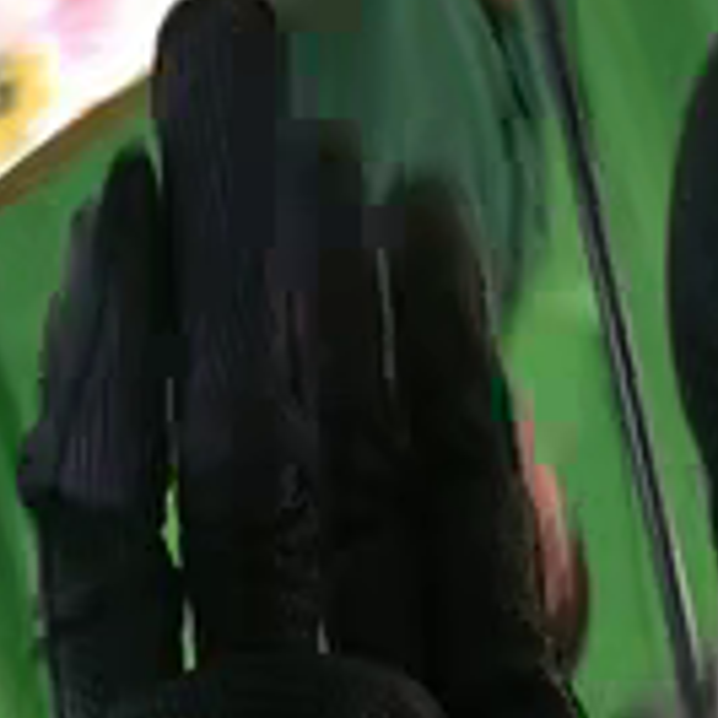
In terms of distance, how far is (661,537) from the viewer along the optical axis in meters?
0.544

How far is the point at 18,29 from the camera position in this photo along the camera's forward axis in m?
0.250

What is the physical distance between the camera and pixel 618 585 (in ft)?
4.536

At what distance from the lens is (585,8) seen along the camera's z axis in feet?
4.156

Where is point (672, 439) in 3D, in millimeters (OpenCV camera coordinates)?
(676, 99, 1355)

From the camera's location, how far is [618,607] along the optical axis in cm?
138.9

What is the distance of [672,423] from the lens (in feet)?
4.461

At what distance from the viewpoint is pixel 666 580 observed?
547 mm

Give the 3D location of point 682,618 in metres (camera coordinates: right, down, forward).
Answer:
(0.283, 0.128, 0.547)

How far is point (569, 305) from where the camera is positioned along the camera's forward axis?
51.73 inches

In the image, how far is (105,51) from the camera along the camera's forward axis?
1.042ft

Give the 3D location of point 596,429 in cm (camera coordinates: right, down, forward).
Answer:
(51.0, 8.6, 134.4)
